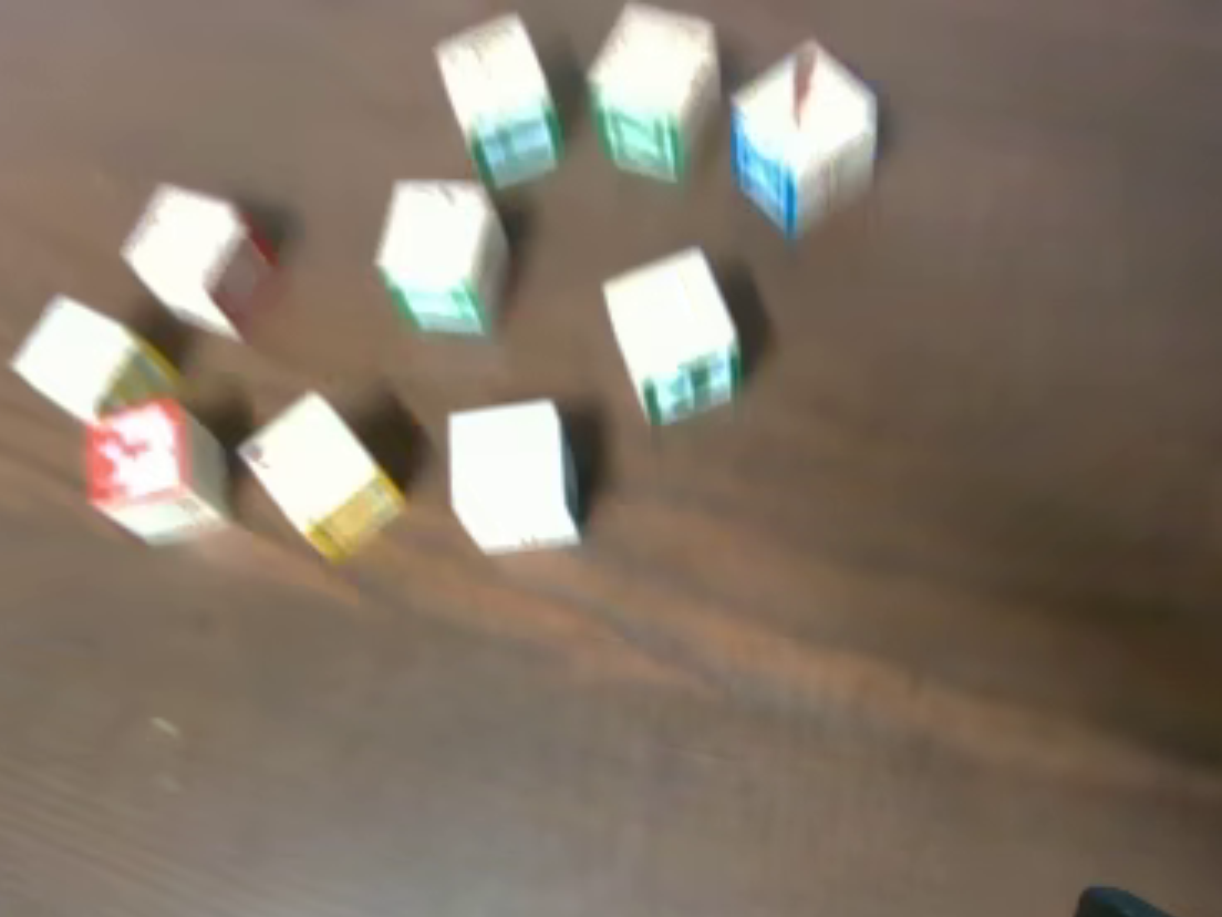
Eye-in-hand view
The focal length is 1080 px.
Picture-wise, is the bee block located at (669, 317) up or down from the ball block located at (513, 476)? up
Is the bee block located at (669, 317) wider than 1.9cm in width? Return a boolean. true
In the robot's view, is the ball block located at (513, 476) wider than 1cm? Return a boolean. true
